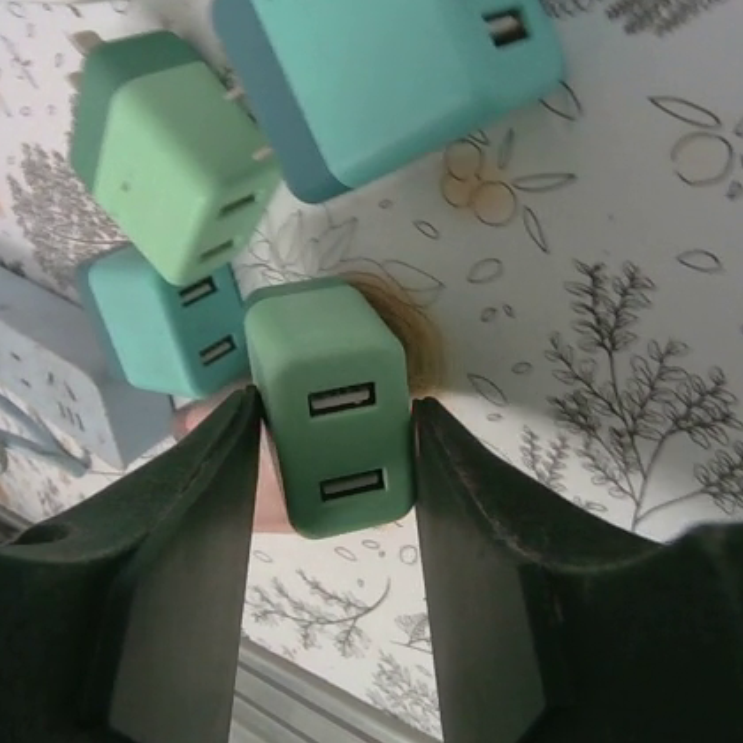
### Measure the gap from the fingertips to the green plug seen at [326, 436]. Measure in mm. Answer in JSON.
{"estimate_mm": 14}

